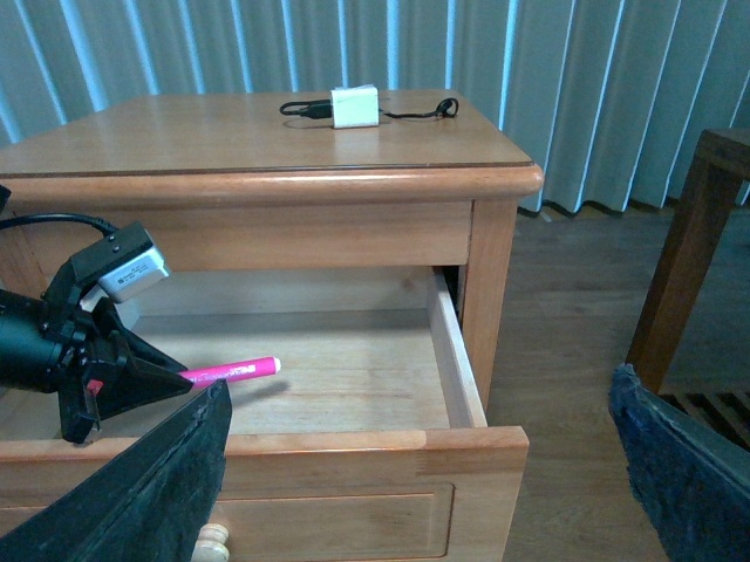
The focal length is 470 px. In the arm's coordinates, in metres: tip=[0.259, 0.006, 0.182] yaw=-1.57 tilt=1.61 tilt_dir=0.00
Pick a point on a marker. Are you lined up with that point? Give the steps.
Marker: pixel (236, 372)
Where the gripper would land if lowered straight down: below the picture
Gap right in the picture: about -0.127 m
Gap up in the picture: about 0.223 m
Picture right, in the arm's axes = (cos(yaw), sin(yaw)) = (cos(-1.57), sin(-1.57)) = (0.001, -1.000)
Picture up, in the arm's axes = (-sin(yaw), cos(yaw)) = (1.000, 0.001)
Move = gap right * picture right + gap up * picture up = -0.127 * (0.001, -1.000) + 0.223 * (1.000, 0.001) = (0.223, 0.127) m
New position = tip + move = (0.259, 0.006) + (0.223, 0.127) = (0.482, 0.133) m
Length of the move = sqrt(0.223^2 + 0.127^2) = 0.257 m
Lined up (within 0.02 m)? 0.257 >= 0.02, so no
